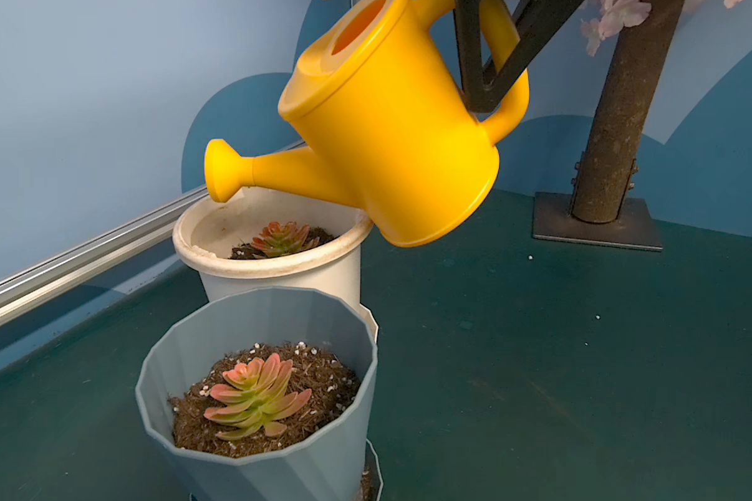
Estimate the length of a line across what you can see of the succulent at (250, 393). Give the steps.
Real span ≈ 4.5 cm
Edges: (233, 368), (279, 434)
Apparent span = sqrt((279 - 233)^2 + (434 - 368)^2) = 80 px
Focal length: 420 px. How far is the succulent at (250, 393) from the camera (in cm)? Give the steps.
Distance = focal length * real span / apparent span = 420 * 4.5 / 80 = 23.6 cm
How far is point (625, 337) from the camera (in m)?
0.404
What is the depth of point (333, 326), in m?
0.281
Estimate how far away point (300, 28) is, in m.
0.628
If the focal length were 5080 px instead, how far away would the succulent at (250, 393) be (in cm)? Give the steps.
Distance = focal length * real span / apparent span = 5080 * 4.5 / 80 = 285.8 cm
